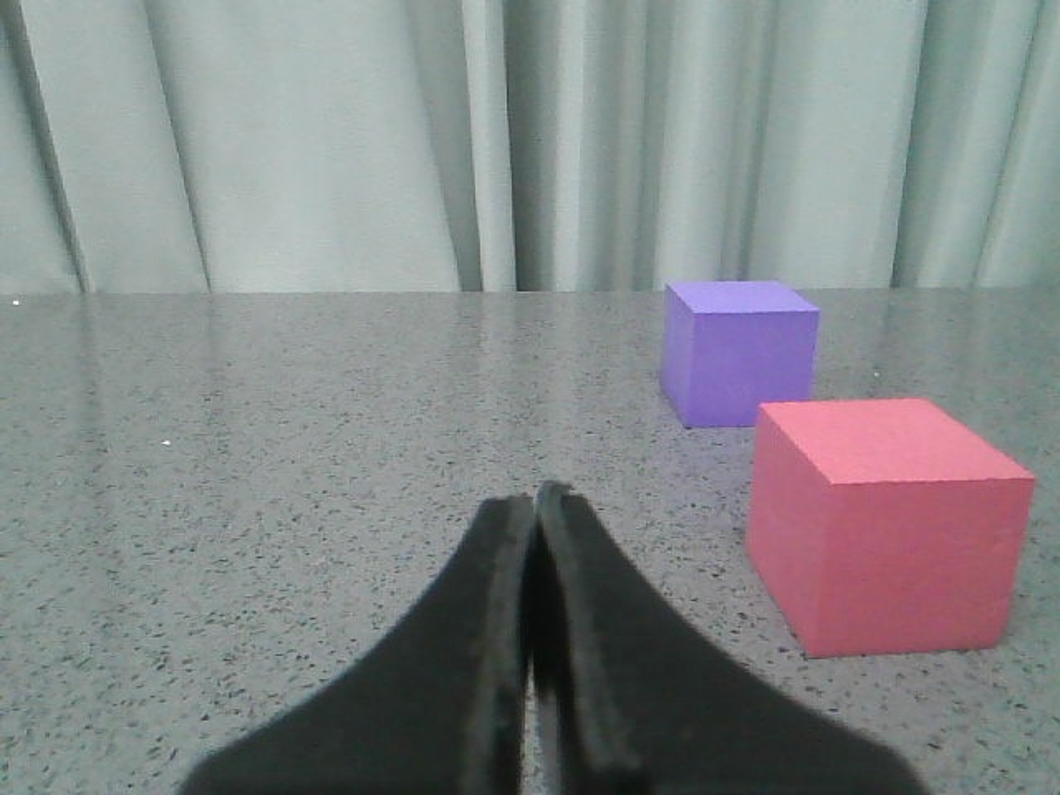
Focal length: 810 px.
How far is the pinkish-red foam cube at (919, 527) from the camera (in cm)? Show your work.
Actual size ≈ 8.4 cm
Opposite edges: (749, 527), (1024, 527)
Size in pixels = 1024 - 749 = 275 px
Depth = focal length · actual size / size in pixels = 810 · 8.4 / 275 = 24.7 cm
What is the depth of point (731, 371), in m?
0.395
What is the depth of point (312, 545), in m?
0.302
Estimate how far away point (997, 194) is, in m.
0.656
